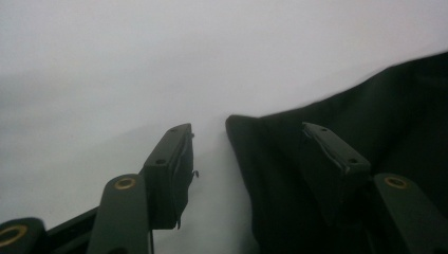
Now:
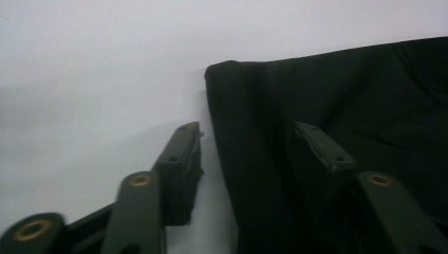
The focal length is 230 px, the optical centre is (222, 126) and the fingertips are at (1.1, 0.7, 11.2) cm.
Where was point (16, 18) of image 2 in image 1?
[4, 18]
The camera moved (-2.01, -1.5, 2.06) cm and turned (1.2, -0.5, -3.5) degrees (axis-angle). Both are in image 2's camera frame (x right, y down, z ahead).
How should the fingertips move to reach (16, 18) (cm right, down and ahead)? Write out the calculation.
Match in image 1: (4, 18)
Lens distortion: small
Without the rotation = (4, 18) rotated by (-1.2, 0.5, 3.5) degrees = (17, 12)
Shift in y = 12 - 18 = -6 px, too small to triangulate
Estimated depth: about 12.3 cm
Right of the camera: about -11.2 cm
Down from the camera: about -5.8 cm
Offset = (right, down, depth) - fingertips = (-11.2, -5.8, 12.3) - (1.1, 0.7, 11.2) = (-12.3, -6.5, 1.1) cm
If I closed now, would that point be between the fingertips? no
